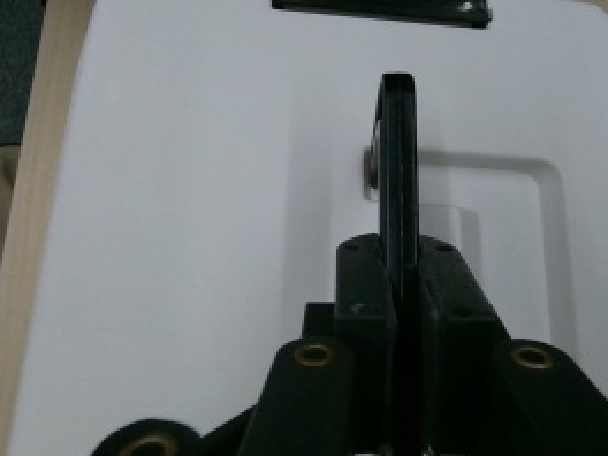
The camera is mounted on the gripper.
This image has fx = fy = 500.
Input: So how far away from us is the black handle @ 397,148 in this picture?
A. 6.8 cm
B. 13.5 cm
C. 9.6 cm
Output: C
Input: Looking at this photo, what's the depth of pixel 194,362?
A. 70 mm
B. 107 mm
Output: B
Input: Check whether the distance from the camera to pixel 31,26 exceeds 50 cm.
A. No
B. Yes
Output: B
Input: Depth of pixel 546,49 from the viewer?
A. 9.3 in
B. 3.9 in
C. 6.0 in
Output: C
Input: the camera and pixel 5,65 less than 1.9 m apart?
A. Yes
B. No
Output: A
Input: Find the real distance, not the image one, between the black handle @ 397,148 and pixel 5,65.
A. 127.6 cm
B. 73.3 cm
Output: A
